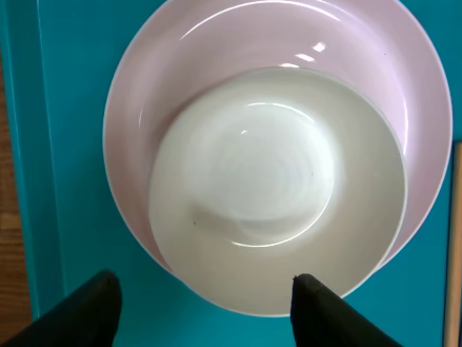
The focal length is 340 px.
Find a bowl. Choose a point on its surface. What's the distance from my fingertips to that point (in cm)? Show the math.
Where the fingertips would meet: pixel (203, 287), depth ≈ 9.5 cm
Bowl: pixel (265, 192), depth ≈ 20.5 cm
Ahead = object depth - fingertip depth = 20.5 - 9.5 = 11.0 cm
Right of the fingertips ≈ 3.6 cm
Down from the fingertips ≈ -1.8 cm
Distance = sqrt(ahead^2 + right^2 + down^2) = sqrt(11.0^2 + 3.6^2 + (-1.8)^2) = 11.7 cm
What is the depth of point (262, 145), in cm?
20.0
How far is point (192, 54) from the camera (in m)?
0.189
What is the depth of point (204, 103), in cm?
16.6
